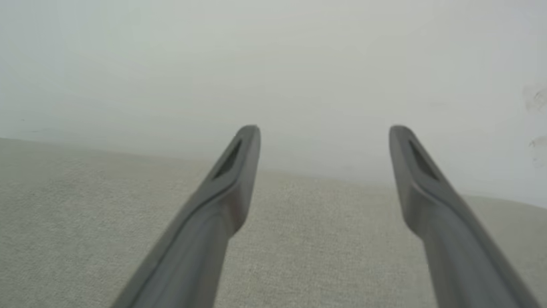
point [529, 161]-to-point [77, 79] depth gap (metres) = 0.162
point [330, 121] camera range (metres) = 0.629
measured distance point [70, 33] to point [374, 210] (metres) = 0.677
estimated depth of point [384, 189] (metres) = 0.464
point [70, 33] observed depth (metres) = 0.683
